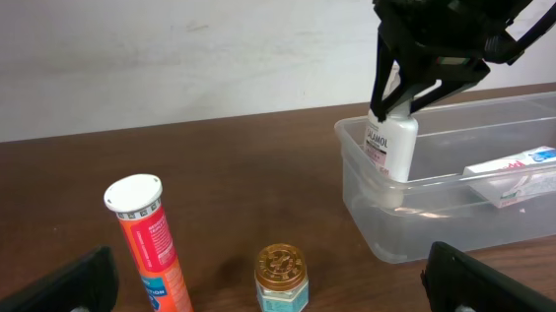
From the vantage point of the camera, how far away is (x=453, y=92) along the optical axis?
0.884 feet

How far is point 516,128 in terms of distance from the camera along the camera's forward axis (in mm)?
394

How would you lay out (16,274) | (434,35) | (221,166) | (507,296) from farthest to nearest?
(221,166), (16,274), (434,35), (507,296)

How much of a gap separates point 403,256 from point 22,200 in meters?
0.48

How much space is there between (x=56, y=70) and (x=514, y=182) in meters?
0.66

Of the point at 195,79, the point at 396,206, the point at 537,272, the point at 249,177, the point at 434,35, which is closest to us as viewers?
the point at 434,35

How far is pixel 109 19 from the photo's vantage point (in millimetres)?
511

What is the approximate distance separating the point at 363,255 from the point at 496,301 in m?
0.26

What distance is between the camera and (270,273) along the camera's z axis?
0.24m

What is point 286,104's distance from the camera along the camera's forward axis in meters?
0.63

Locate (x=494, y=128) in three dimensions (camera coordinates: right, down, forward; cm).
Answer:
(26.1, -3.4, 38.6)

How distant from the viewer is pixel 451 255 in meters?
0.08

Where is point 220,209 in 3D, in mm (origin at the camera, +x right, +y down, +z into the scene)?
(-70, 64, 388)

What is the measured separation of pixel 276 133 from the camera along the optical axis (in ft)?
1.82

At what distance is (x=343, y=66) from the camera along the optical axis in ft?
1.99

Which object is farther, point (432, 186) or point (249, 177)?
point (249, 177)

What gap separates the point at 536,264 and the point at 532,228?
0.03m

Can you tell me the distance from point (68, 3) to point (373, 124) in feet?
1.67

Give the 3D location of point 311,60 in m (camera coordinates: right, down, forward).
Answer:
(0.061, -0.178, 0.592)

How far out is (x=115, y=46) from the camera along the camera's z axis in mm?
533

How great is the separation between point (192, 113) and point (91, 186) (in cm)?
23.1

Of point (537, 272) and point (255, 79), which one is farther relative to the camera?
point (255, 79)

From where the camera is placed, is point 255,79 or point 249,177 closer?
point 249,177
